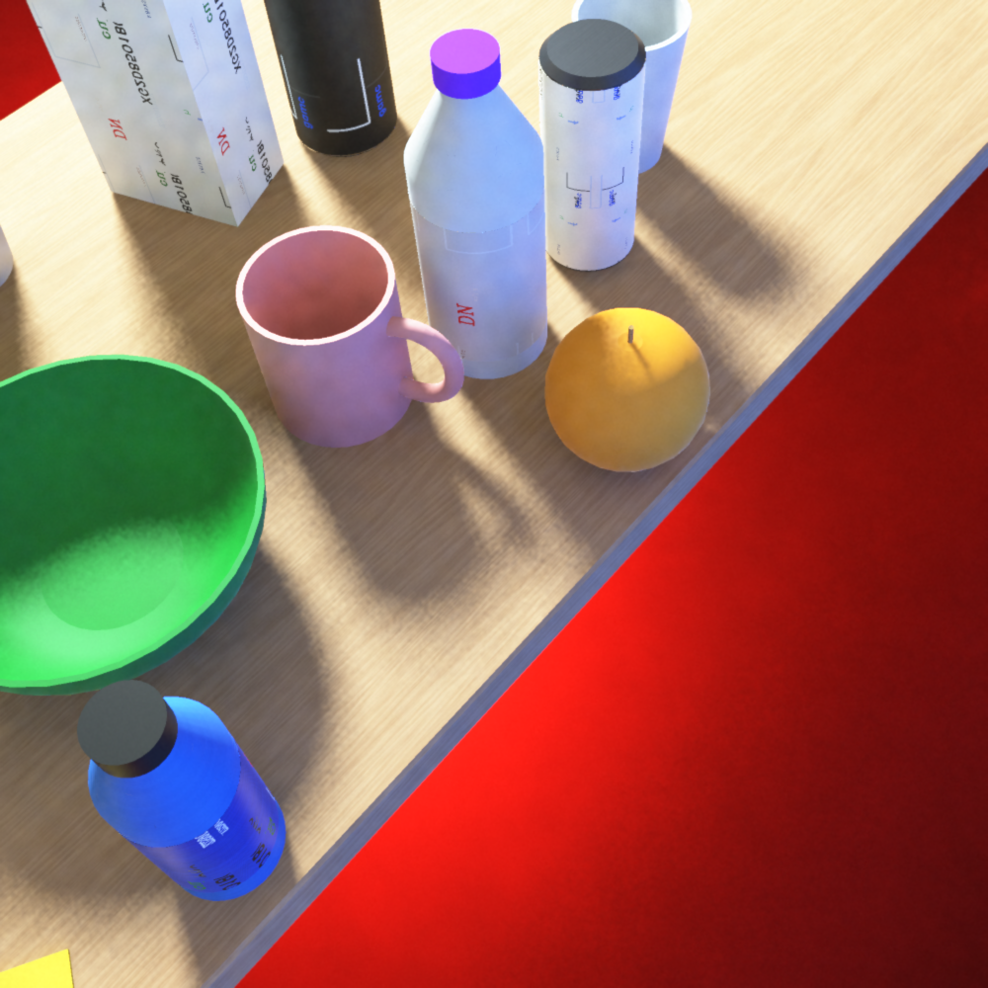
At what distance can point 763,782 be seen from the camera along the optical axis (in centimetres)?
119.8

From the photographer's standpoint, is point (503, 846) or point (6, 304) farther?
point (503, 846)

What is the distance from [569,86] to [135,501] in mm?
301

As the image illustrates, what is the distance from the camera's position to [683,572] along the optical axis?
1.334 meters

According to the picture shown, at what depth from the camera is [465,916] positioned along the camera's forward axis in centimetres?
114.2

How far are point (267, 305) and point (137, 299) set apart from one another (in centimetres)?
12.1

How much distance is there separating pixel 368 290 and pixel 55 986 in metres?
0.356

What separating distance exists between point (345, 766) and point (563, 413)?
0.192 m

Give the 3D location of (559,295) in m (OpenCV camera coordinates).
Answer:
(0.038, -0.113, 0.658)

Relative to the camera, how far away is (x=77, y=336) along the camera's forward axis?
0.661 metres

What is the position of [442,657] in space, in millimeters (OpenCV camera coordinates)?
(-24, 77, 541)

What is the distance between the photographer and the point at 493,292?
571 millimetres

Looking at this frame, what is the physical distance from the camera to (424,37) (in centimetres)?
79.0

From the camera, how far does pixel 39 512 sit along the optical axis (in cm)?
58.8

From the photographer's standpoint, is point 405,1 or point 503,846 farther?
point 503,846

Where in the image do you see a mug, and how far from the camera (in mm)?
[349,366], 557 mm

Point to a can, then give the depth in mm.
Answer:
(591, 140), 581 mm

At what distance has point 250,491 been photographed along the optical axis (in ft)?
1.829

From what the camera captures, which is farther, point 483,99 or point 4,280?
point 4,280
